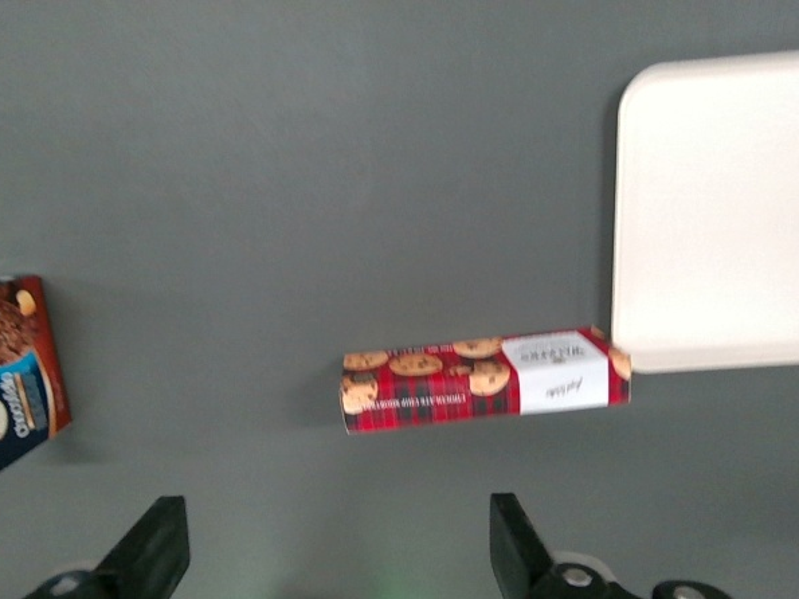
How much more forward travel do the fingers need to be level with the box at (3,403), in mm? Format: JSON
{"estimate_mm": 280}
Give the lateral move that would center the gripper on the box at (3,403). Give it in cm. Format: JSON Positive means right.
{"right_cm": -30.6}
